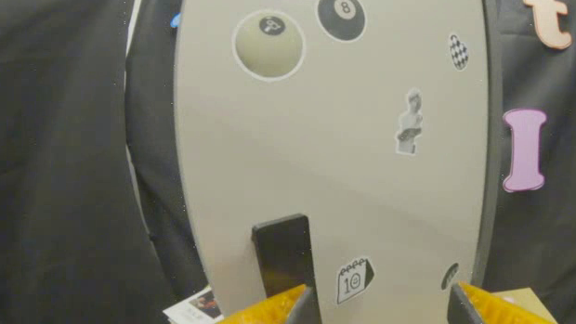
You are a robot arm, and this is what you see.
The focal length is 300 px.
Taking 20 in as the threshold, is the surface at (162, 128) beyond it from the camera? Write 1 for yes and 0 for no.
1
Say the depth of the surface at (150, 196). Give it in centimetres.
Somewhere near 113.3 cm.
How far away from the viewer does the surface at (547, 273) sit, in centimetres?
The camera is 76.0 cm from the surface at (547, 273).
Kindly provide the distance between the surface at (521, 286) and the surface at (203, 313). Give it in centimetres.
It comes to 110.5 cm.
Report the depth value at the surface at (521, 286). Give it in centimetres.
Looks like 80.8 cm.
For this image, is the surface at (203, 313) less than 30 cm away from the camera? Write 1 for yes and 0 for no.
0
